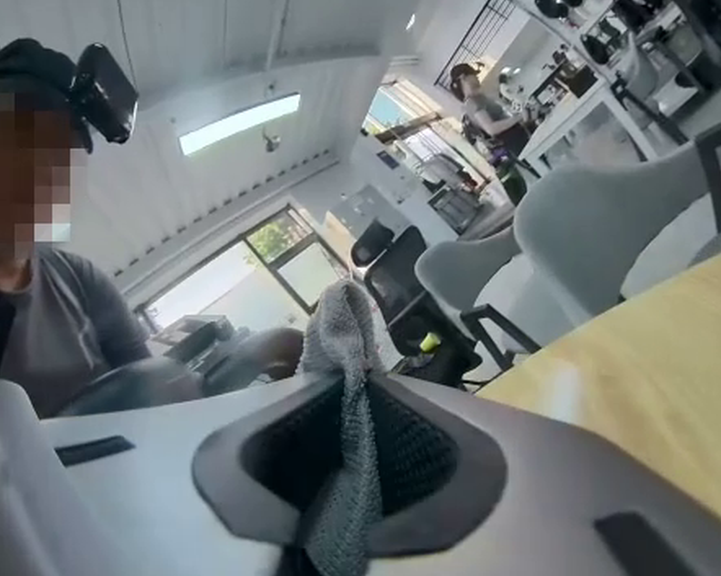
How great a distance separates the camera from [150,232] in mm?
2286

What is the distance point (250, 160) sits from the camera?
2.692m

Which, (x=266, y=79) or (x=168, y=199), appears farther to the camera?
(x=168, y=199)

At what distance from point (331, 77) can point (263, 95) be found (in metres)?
1.011

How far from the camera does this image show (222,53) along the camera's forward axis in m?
1.243

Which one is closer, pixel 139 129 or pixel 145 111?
pixel 145 111

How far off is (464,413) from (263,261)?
358.2cm

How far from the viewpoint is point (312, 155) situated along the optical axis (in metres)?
3.574

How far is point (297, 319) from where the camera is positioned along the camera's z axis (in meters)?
3.317

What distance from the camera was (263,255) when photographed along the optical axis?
337.6 cm

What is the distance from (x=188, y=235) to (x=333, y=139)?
2689 mm

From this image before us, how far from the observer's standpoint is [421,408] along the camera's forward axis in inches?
3.31

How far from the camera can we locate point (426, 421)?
82mm

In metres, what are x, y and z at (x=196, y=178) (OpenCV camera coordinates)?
(-1.846, -1.163, 2.262)

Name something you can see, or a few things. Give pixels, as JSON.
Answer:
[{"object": "cloth", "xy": [346, 361]}]

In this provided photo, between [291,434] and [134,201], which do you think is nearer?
[291,434]

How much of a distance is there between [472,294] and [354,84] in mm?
3314

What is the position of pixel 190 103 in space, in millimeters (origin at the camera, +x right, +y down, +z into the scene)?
(-1444, -1480, 1443)
